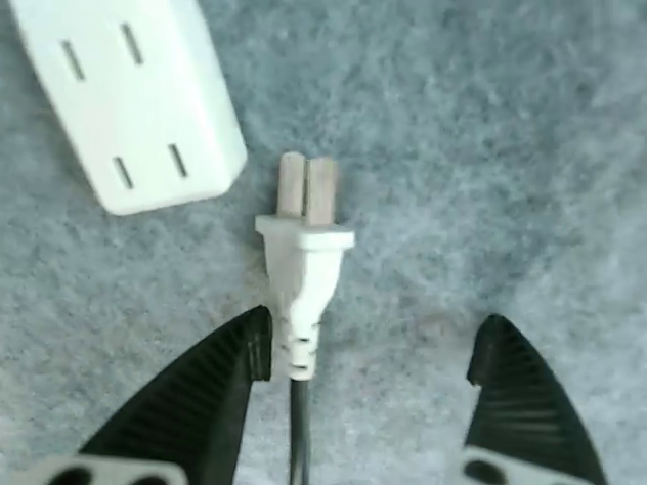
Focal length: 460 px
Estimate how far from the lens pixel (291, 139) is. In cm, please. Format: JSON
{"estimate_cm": 11.8}

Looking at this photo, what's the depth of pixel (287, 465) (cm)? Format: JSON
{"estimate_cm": 17.6}

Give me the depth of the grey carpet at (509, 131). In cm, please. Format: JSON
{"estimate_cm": 11.7}

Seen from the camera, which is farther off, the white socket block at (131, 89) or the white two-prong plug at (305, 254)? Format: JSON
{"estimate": "white two-prong plug"}

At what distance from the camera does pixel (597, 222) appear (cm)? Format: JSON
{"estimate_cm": 12.8}

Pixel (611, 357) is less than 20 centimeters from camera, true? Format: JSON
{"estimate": true}

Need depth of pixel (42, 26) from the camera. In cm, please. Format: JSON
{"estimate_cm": 8.9}

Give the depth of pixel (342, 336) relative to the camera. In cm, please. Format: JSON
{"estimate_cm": 14.7}

